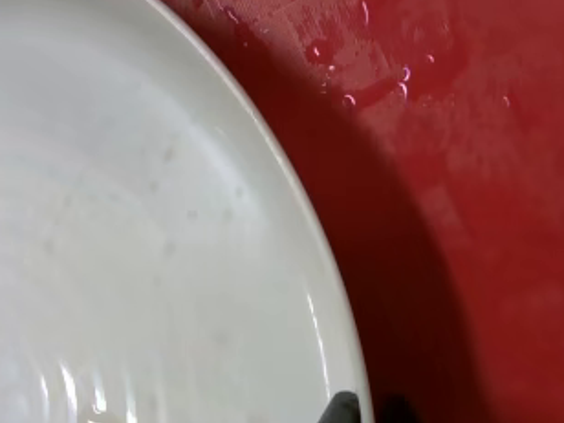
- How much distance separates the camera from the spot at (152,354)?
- 4.4 inches
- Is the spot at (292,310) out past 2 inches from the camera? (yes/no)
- yes
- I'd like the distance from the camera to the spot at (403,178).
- 3.8 inches
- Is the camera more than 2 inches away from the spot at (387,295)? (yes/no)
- yes
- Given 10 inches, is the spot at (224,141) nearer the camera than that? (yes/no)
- yes
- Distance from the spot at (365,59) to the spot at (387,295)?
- 1.6 inches
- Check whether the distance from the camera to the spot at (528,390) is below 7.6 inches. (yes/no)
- yes
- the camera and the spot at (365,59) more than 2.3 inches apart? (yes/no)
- yes
